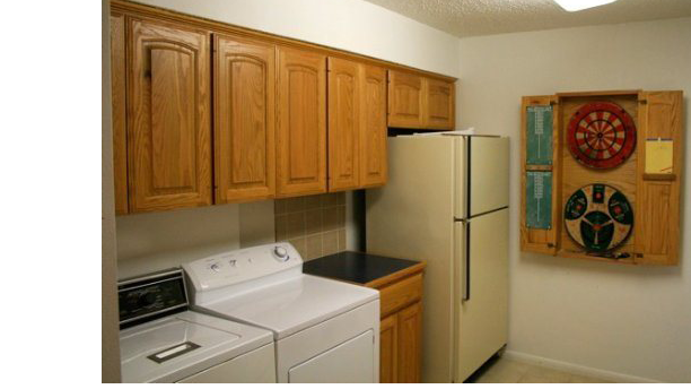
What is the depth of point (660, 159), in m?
3.018
